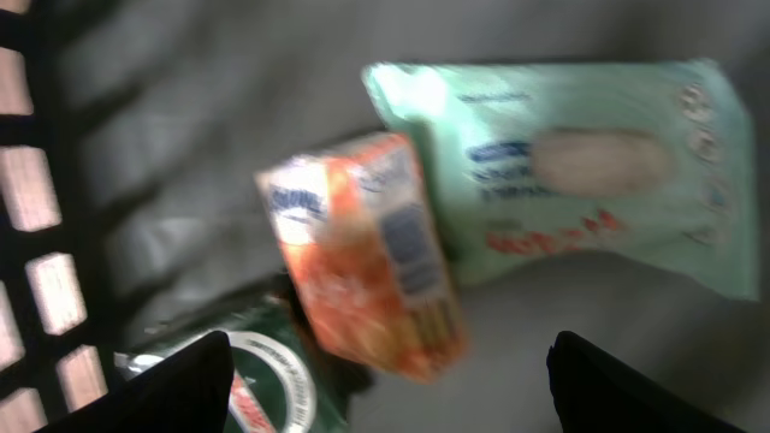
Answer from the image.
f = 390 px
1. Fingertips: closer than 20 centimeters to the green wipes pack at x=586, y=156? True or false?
True
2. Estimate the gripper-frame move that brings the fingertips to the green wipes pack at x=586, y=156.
6.5 centimeters right; 3.4 centimeters up; 5.1 centimeters forward
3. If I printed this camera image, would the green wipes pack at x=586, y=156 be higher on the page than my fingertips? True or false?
True
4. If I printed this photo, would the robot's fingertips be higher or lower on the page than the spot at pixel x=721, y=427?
Higher
